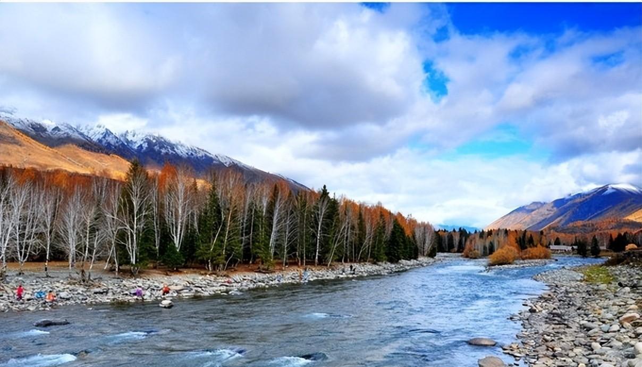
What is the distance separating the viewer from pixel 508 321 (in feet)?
84.7

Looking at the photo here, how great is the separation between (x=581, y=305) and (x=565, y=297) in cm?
530

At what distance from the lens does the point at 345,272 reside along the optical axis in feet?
222

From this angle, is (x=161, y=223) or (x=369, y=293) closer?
(x=369, y=293)

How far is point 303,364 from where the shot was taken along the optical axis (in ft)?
56.2

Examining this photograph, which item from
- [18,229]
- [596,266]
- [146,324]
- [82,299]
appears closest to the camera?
[146,324]

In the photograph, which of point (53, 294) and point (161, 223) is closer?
point (53, 294)

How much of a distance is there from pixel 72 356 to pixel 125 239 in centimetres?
3172

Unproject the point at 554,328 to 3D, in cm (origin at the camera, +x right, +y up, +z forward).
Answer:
(1197, -742, 2211)

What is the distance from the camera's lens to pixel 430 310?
3075 cm

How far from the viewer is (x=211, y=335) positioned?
22.2 meters

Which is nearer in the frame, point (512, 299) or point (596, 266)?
point (512, 299)

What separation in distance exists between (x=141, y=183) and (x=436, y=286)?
117 feet

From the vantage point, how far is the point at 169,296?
36.5m

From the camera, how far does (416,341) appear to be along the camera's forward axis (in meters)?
21.1

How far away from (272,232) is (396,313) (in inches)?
1473

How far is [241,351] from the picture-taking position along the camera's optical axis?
19.1m

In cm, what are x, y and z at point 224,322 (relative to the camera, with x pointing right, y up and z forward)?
(-579, -834, 2589)

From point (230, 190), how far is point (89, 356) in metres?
44.6

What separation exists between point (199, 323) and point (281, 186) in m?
54.3

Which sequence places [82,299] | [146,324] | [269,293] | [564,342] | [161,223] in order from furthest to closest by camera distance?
[161,223] > [269,293] > [82,299] > [146,324] > [564,342]

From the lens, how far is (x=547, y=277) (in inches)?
2260

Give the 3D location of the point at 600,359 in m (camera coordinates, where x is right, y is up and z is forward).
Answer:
(10.00, -6.31, 15.45)
